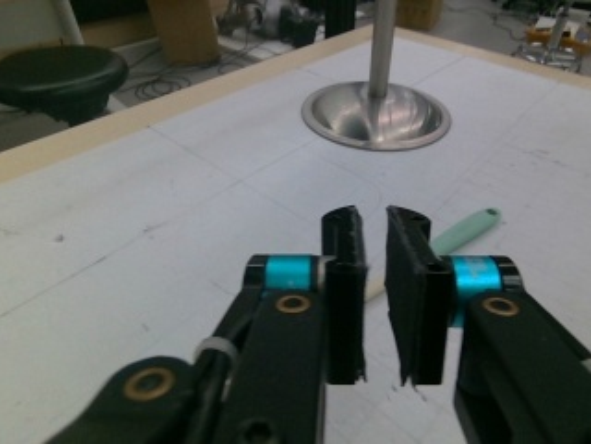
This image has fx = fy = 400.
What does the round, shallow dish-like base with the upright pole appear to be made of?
Shiny metal
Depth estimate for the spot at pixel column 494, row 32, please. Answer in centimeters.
268.1
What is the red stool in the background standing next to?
The stool in the background is not red but dark, and it stands beside the table.
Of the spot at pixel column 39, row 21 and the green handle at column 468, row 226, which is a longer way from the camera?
spot at pixel column 39, row 21
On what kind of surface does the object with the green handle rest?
A white tabletop with faint lines
